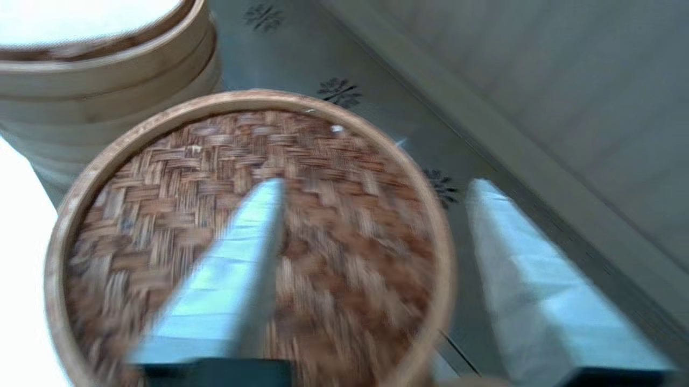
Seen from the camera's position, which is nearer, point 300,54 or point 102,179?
point 102,179

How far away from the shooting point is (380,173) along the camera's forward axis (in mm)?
301

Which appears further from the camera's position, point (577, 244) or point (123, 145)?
point (577, 244)

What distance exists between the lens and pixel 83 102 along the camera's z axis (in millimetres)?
301

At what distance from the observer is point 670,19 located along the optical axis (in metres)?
0.418

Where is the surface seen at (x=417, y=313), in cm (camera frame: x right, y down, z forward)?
(5.0, 8.3, 24.4)

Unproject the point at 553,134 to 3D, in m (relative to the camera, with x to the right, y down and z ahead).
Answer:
(0.361, -0.106, 0.606)

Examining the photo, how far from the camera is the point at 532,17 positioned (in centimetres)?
52.9

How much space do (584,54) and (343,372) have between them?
21.66 inches

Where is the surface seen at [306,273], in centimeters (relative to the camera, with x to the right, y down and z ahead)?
(-2.8, 5.5, 24.1)

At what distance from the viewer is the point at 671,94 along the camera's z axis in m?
0.455

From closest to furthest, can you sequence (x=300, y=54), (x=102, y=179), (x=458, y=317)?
(x=102, y=179)
(x=458, y=317)
(x=300, y=54)

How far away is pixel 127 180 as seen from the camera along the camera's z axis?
25.6 cm

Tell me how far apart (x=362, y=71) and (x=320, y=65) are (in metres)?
0.087

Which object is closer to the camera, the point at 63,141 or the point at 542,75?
the point at 63,141

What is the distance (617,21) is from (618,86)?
0.294 feet

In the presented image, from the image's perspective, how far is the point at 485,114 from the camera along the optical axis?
66.1 centimetres

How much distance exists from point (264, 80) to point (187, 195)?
0.479 metres

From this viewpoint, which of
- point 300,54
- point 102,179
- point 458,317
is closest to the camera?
point 102,179

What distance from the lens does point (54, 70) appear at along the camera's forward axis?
276mm

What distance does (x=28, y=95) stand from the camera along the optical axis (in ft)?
0.940

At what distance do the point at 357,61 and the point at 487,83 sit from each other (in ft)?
0.857

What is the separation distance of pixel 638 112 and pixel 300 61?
57.7cm
